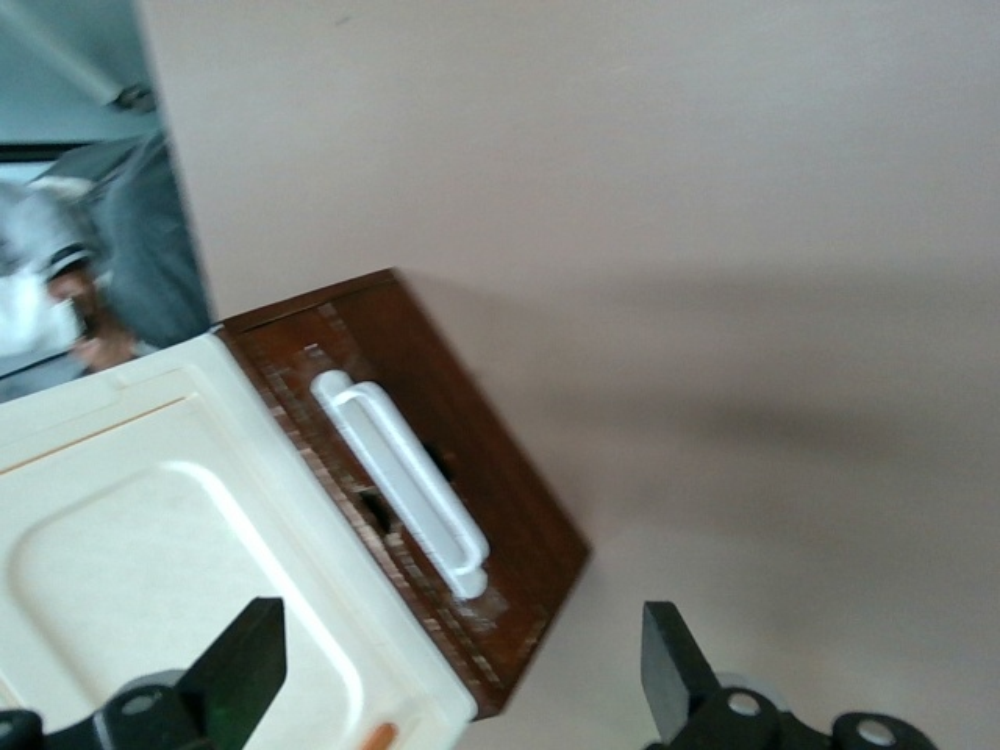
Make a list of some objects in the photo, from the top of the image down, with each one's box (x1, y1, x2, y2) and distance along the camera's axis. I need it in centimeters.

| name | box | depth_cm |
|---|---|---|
| brown wooden box | [219, 270, 588, 719] | 53.5 |
| white plastic tray | [0, 336, 475, 750] | 35.0 |

